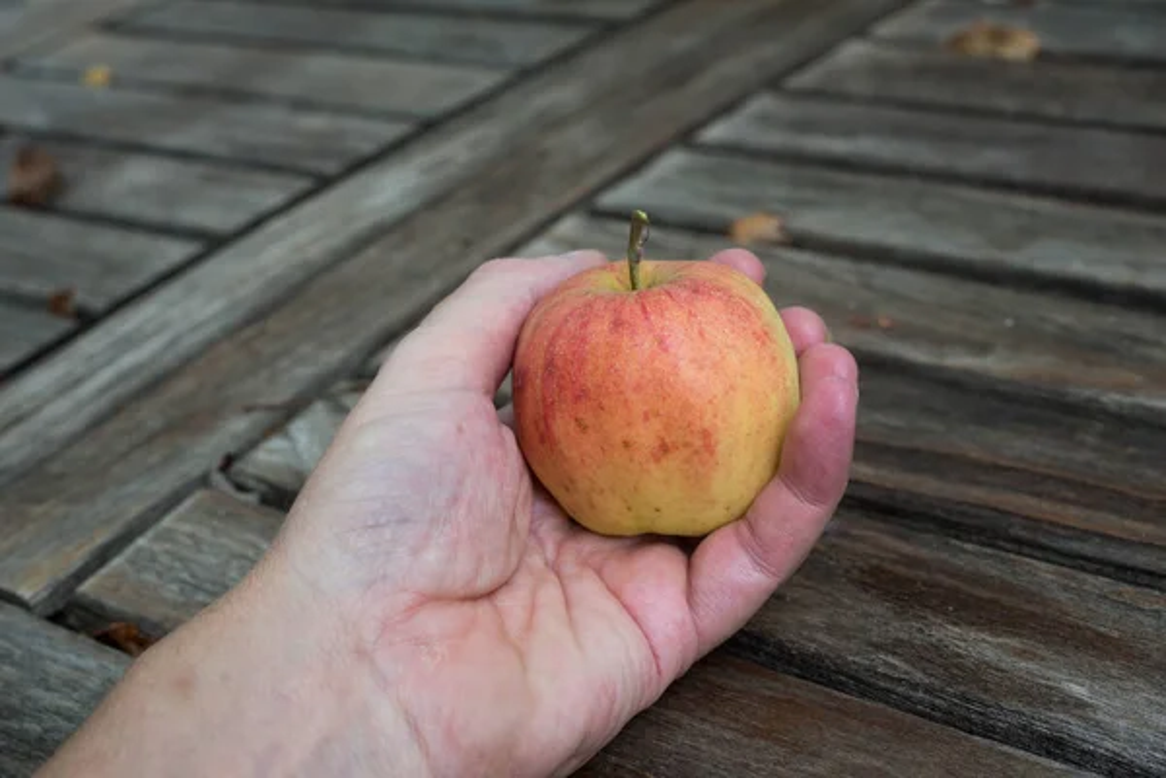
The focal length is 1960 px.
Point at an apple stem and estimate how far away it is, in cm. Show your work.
Pixel: (636, 246)
Opposite edges: (632, 290), (640, 211)
Span in pixels = √((640 - 632)² + (290 - 211)²) = 79 px
True span ≈ 2.0 cm
Depth = focal length × true span / span in pixels = 1960 × 2.0 / 79 = 49.6 cm
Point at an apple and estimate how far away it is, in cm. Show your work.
Pixel: (653, 395)
Opposite edges: (595, 531), (712, 263)
Span in pixels = √((712 - 595)² + (531 - 263)²) = 292 px
True span ≈ 7.3 cm
Depth = focal length × true span / span in pixels = 1960 × 7.3 / 292 = 49.0 cm
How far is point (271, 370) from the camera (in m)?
0.638
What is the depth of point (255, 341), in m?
0.658
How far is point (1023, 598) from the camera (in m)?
0.497
